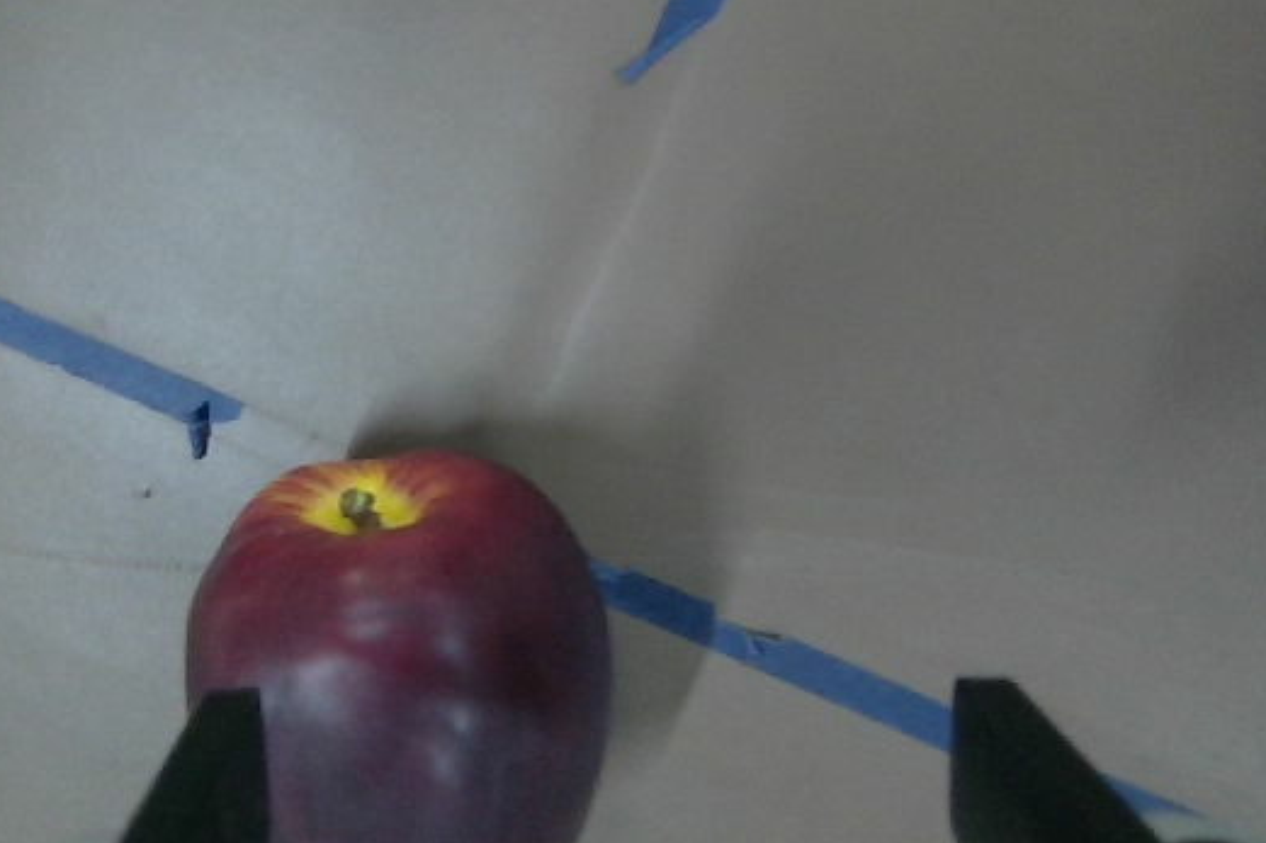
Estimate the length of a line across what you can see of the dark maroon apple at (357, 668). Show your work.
True size ≈ 7.3 cm
Opposite edges: (188, 668), (608, 668)
Apparent size = 608 − 188 = 420 px
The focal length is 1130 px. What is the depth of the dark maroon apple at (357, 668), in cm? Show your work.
Distance from the camera = focal length × true size ÷ apparent size = 1130 × 7.3 ÷ 420 = 19.6 cm
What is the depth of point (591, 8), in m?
0.221
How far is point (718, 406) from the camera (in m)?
0.231
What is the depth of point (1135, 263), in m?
0.216
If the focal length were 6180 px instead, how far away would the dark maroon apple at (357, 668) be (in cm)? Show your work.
Distance from the camera = focal length × true size ÷ apparent size = 6180 × 7.3 ÷ 420 = 107.4 cm
